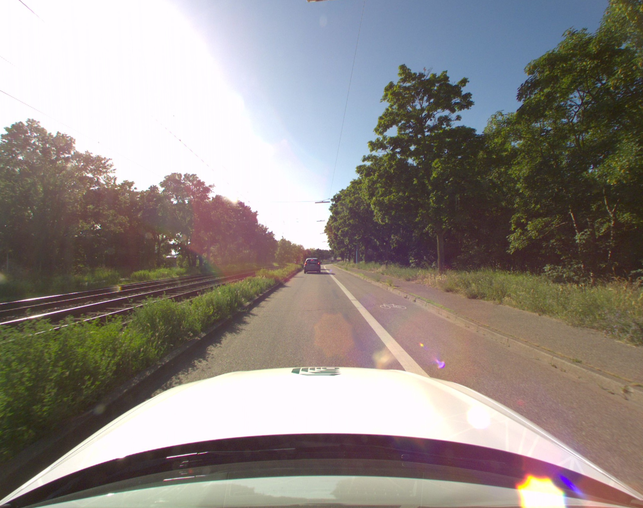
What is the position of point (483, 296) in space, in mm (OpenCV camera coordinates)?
(5427, 1416, 10012)

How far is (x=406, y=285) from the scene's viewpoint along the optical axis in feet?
47.0

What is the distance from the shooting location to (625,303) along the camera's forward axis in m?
6.01

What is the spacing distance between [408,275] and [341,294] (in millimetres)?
8095

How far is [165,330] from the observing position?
4.75m

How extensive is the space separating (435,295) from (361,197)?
20.9 m

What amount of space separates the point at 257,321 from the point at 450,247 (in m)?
23.7

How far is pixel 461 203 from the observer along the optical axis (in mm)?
14202

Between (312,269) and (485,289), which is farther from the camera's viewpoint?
(312,269)

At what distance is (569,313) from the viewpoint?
6477 millimetres

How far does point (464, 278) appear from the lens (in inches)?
449

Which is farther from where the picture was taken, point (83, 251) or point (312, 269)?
point (83, 251)

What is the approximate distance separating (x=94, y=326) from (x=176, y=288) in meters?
9.69

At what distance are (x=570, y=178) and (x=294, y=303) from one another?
1179cm

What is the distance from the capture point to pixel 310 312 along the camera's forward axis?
7986mm

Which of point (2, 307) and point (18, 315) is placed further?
point (2, 307)

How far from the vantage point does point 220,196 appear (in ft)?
138

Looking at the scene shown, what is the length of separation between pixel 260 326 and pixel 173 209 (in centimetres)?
3759

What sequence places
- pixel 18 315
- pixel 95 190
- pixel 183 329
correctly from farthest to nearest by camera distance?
pixel 95 190
pixel 18 315
pixel 183 329

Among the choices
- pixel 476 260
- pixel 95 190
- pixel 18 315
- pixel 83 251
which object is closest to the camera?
pixel 18 315

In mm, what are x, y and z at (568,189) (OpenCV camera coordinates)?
(9437, -2430, 11562)

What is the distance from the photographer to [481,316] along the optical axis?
7.26 meters

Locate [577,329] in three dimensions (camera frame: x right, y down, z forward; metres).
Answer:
(4.95, 1.44, 5.84)
